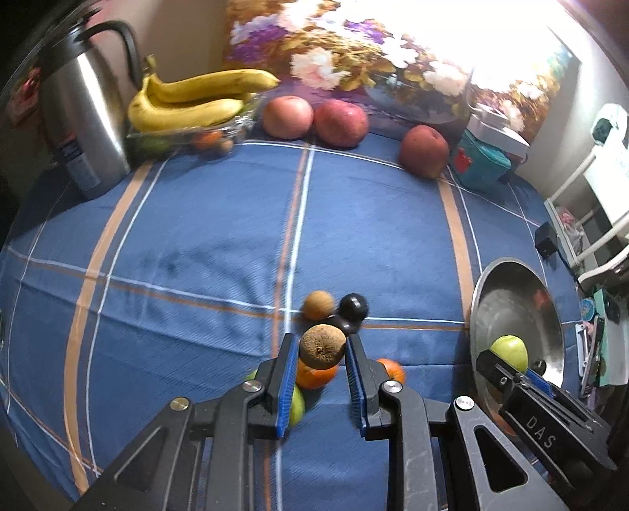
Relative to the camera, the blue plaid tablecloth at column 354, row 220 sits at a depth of 10 inches.
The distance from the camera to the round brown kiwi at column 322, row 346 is 5 inches.
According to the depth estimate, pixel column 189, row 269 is 8 inches from the camera.
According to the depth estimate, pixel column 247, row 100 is 10 inches from the camera.
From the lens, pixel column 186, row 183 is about 10 inches away.
